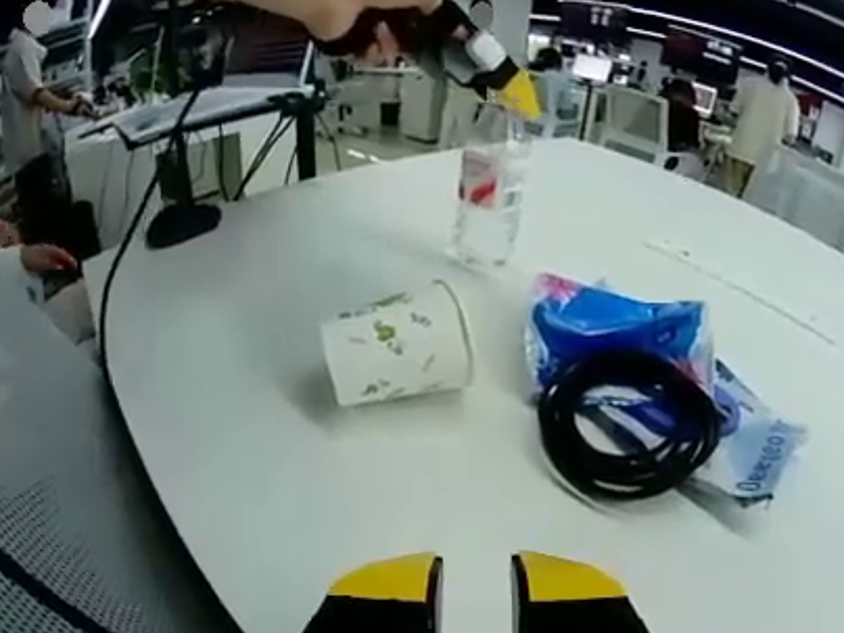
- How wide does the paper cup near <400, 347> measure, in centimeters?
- The breadth of the paper cup near <400, 347> is about 5.7cm.
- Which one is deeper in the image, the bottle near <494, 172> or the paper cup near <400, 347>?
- In terms of distance to the camera, between the paper cup near <400, 347> and the bottle near <494, 172> the larger belongs to the bottle.
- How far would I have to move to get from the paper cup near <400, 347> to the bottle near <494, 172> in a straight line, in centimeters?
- The distance of the paper cup near <400, 347> from the bottle near <494, 172> is about 19.5cm.
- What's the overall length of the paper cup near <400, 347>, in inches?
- The longest measurement of the paper cup near <400, 347> is around 3.2in.
